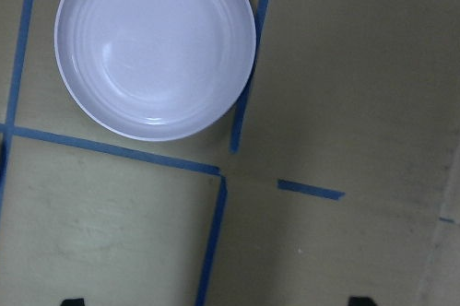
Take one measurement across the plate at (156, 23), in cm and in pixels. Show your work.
True span ≈ 20.0 cm
Edge pixels: (54, 38), (254, 38)
Span in pixels = 254 - 54 = 200 px
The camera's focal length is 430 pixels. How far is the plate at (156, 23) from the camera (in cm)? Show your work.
Depth = focal length * true span / span in pixels = 430 * 20.0 / 200 = 43.0 cm
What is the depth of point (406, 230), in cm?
47.2
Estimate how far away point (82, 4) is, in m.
0.43
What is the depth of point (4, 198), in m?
0.47
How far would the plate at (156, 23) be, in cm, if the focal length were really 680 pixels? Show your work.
Depth = focal length * true span / span in pixels = 680 * 20.0 / 200 = 68.0 cm
